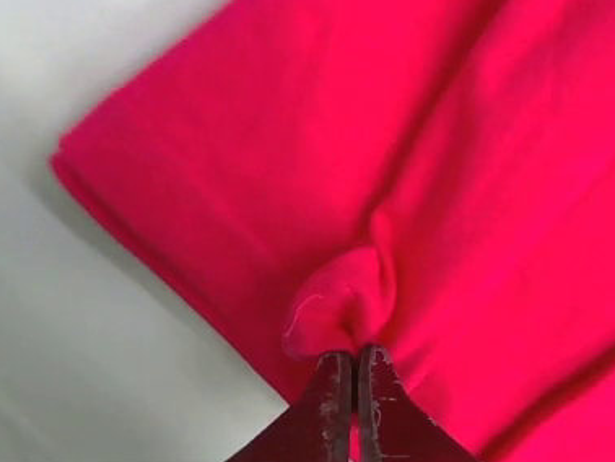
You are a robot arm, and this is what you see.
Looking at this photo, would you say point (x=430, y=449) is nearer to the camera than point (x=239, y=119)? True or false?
true

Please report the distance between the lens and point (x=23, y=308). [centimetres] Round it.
roughly 17 cm

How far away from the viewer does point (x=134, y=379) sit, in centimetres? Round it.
roughly 18 cm

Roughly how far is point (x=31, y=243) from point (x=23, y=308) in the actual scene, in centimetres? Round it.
roughly 2 cm

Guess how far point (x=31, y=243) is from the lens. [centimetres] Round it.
roughly 17 cm

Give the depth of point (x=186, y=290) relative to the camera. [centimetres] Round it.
roughly 17 cm

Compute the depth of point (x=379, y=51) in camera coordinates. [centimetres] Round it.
roughly 16 cm

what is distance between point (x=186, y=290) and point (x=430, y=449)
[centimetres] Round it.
roughly 10 cm

